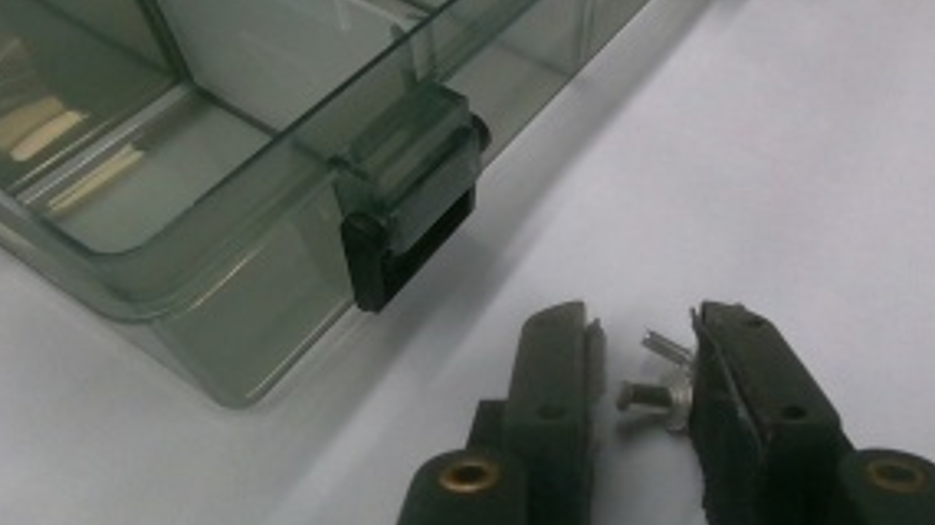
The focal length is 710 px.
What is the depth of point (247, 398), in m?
0.107
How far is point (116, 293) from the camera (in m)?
0.075
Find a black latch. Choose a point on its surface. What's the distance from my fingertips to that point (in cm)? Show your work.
Where the fingertips would meet: pixel (635, 366), depth ≈ 11.4 cm
Black latch: pixel (411, 162), depth ≈ 9.7 cm
Ahead = object depth − fingertip depth = 9.7 − 11.4 = -1.7 cm
Right of the fingertips ≈ -3.2 cm
Down from the fingertips ≈ -2.9 cm
Total distance = √(ahead² + right² + down²) = √((-1.7)² + (-3.2)² + (-2.9)²) = 4.6 cm
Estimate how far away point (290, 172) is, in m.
0.085
